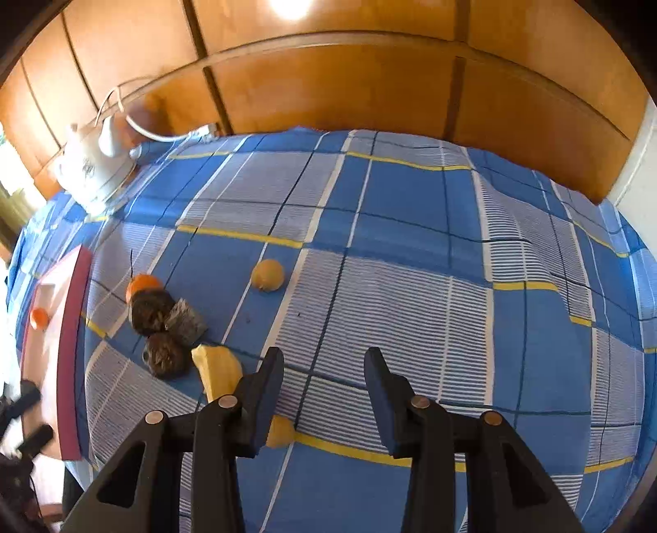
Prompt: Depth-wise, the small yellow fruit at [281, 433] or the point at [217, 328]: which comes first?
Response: the small yellow fruit at [281, 433]

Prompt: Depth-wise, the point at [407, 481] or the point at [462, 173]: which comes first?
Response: the point at [407, 481]

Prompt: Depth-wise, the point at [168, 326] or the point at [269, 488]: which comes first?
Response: the point at [269, 488]

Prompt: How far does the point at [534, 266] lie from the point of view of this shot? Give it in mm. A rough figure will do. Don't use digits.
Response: one hundred seventy-one millimetres

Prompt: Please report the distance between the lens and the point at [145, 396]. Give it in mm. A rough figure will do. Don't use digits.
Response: one hundred sixty-eight millimetres

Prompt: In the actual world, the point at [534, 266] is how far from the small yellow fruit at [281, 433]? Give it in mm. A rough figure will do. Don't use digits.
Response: two hundred forty-eight millimetres

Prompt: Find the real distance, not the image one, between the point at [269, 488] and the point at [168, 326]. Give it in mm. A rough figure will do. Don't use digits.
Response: one hundred forty-three millimetres

